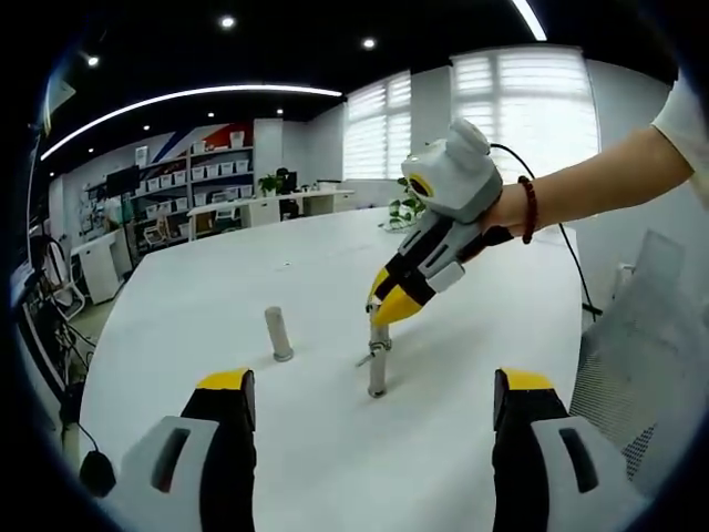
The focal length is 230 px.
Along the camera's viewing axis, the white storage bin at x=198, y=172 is 3584mm out.
